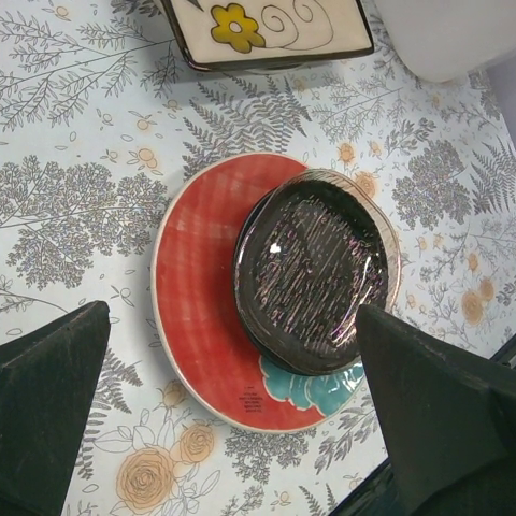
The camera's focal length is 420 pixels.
To grab the cream square floral plate at pixel <220, 37>, do I steer left or right?
=> Left
How far to the left or right of where the gripper is pointing is the red-and-teal round plate at pixel <257, 397>?
=> 1.7 centimetres right
if the hand moves 10 centimetres straight ahead, does it still fall short of the cream square floral plate at pixel <220, 37>
Return a boolean.
=> True
